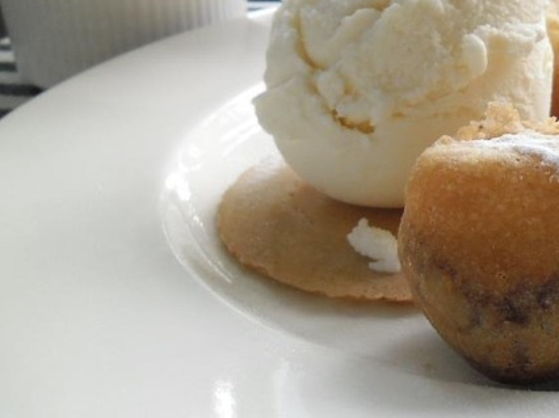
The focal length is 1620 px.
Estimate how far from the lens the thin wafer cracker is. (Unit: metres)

Approx. 0.336 metres

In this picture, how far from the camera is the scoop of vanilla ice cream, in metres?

Approx. 0.335 metres

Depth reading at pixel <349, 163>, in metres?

Approx. 0.340 metres

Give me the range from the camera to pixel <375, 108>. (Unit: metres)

Approx. 0.336 metres

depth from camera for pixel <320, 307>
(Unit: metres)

Approx. 0.313 metres

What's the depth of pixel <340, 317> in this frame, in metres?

Approx. 0.310 metres

